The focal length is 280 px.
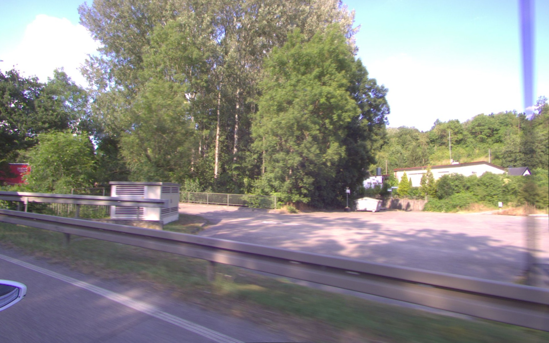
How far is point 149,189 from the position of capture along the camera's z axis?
39.0 feet

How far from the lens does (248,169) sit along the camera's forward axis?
1299 inches

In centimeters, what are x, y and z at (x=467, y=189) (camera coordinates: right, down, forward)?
(2790, 183, 4068)

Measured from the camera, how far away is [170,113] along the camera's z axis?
15098mm

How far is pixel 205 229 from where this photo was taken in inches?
485

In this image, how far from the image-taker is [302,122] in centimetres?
2156

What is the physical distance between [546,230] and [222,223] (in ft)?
56.9

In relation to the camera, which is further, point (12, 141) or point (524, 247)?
point (12, 141)

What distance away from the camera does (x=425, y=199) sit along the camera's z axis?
42.9 m

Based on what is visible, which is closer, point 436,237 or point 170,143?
point 436,237

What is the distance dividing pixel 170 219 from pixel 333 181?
18.8m

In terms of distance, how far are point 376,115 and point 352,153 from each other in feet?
18.3

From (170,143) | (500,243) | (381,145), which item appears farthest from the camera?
(381,145)

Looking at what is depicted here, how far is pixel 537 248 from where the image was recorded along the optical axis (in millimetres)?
10125

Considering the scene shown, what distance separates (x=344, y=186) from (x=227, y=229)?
22.0 metres

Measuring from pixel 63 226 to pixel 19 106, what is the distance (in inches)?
961

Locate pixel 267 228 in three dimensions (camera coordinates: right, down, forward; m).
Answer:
(-0.35, 2.39, 13.37)

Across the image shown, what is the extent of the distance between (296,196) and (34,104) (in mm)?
23764

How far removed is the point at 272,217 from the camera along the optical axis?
59.9 ft

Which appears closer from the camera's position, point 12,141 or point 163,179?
point 163,179

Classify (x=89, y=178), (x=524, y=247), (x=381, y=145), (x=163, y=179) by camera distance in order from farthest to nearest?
(x=381, y=145) → (x=89, y=178) → (x=163, y=179) → (x=524, y=247)

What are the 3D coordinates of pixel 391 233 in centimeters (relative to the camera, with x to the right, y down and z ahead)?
(528, 249, 1272)

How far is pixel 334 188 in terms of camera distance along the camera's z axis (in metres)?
28.6
